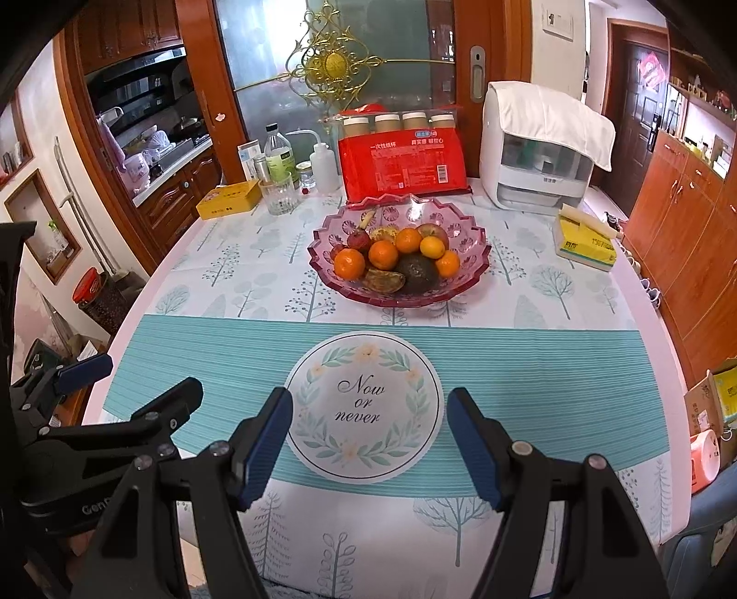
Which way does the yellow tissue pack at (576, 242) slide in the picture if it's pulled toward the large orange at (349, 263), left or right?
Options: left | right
left
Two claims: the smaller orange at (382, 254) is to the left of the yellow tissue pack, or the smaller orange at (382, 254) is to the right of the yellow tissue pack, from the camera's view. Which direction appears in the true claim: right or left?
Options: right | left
left
